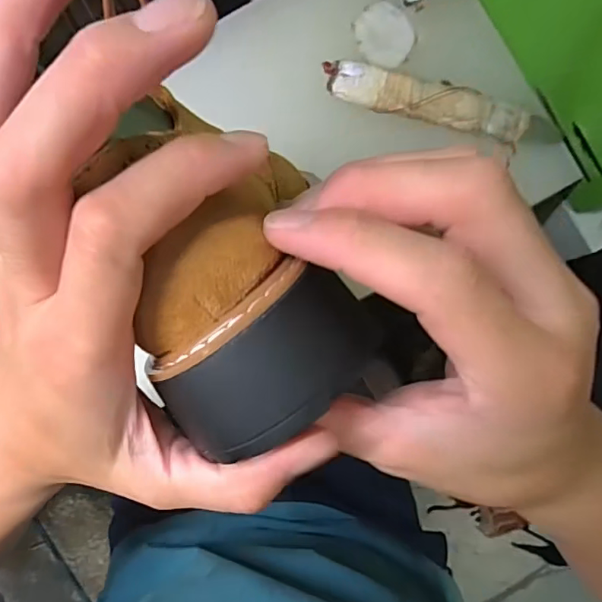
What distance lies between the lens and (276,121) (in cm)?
44.9

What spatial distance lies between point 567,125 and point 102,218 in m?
0.386

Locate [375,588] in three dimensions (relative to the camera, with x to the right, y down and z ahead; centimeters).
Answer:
(4.4, 17.9, 32.5)

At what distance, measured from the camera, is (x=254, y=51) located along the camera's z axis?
1.417 feet

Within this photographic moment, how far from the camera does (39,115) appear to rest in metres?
0.118

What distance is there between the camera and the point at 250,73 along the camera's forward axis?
0.436 m

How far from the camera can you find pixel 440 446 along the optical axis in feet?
0.614

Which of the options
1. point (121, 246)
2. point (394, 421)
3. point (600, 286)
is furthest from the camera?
point (600, 286)

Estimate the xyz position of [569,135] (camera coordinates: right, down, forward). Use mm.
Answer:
(182, -112, 424)

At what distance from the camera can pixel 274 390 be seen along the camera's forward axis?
162 mm

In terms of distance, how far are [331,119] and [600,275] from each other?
310 millimetres

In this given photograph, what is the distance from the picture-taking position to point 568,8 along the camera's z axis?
393 millimetres

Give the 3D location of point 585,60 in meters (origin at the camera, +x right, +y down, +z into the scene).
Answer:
(0.177, -0.151, 0.395)

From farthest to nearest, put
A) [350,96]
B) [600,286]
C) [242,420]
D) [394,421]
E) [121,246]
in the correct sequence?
[600,286], [350,96], [394,421], [242,420], [121,246]

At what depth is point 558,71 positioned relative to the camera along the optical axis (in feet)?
1.367

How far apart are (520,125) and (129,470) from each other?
0.366 meters

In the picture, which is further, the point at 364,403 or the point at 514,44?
the point at 514,44

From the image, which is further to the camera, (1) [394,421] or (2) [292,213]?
(1) [394,421]

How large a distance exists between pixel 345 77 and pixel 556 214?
0.669 ft

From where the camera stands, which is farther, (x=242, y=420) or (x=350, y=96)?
(x=350, y=96)

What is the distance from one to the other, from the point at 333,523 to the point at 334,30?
1.289 feet

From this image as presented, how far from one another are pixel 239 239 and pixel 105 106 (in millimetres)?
54

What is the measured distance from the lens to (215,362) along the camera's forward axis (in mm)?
161
